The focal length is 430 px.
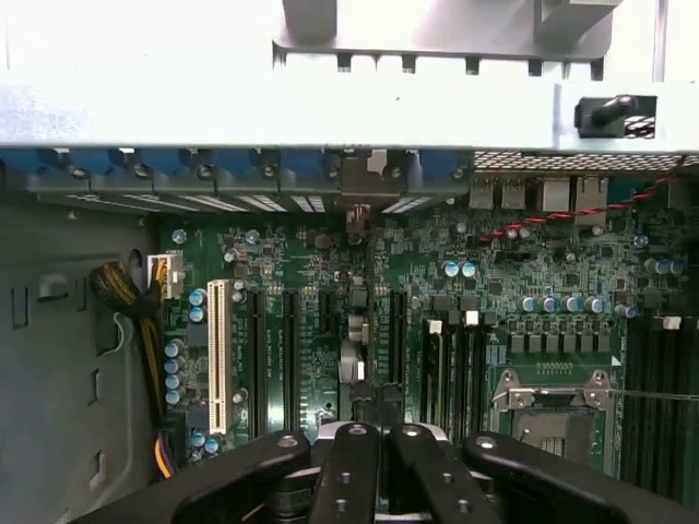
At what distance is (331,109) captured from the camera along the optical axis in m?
0.097

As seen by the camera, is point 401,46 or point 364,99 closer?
point 364,99

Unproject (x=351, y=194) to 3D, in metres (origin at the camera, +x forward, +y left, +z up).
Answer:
(0.140, -0.001, 0.024)

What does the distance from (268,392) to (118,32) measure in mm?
233

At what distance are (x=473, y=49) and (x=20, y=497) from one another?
306 mm

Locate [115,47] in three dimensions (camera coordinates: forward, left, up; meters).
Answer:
(0.255, 0.140, 0.132)

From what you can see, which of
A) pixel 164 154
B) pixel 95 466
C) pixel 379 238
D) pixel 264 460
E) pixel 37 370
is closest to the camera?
pixel 264 460

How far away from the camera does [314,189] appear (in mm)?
138

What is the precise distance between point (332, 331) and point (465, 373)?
8.2 centimetres

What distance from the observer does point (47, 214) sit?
0.158 m

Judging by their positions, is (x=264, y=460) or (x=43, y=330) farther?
(x=43, y=330)

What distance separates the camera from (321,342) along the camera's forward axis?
25.0 centimetres

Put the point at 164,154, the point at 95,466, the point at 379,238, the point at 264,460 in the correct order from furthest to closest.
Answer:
the point at 379,238, the point at 95,466, the point at 164,154, the point at 264,460

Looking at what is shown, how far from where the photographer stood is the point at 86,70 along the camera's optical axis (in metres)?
0.093

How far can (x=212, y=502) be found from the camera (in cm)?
8.4

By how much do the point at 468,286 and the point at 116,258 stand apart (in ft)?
0.617

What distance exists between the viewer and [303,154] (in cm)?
12.0

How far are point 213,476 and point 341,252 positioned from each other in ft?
0.556

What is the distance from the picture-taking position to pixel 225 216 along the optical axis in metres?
0.245

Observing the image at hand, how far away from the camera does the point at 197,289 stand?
244mm

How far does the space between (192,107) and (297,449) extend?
0.081 metres

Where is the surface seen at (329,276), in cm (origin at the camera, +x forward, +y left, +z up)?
(24.8, 1.1, -0.5)

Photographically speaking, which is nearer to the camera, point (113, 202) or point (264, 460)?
point (264, 460)
